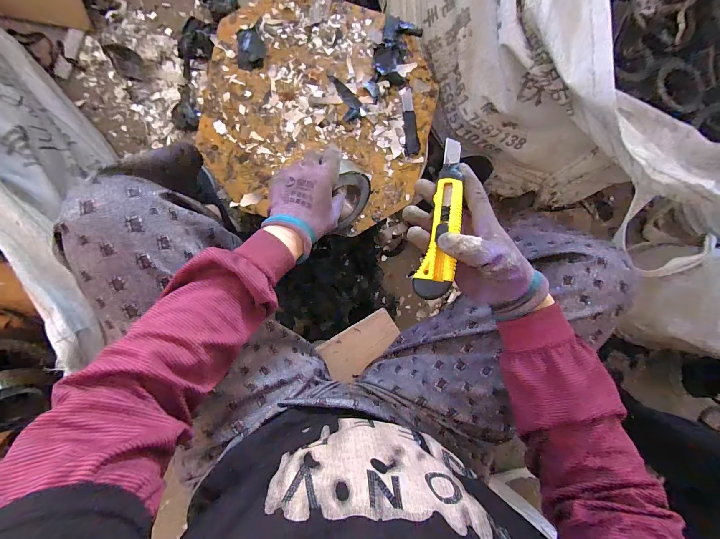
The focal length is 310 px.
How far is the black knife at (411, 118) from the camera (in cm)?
51.6
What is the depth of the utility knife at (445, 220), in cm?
35.5
